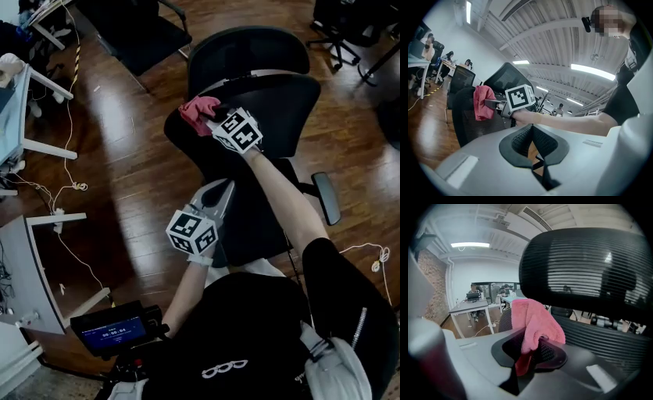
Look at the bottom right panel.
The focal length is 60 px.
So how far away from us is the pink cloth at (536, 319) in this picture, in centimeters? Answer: 9.2
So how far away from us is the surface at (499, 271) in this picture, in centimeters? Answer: 275.8
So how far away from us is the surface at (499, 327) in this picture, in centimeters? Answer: 16.4
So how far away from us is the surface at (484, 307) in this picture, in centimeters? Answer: 94.1
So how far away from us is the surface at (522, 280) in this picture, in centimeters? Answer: 9.2
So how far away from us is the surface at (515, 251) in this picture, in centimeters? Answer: 239.3
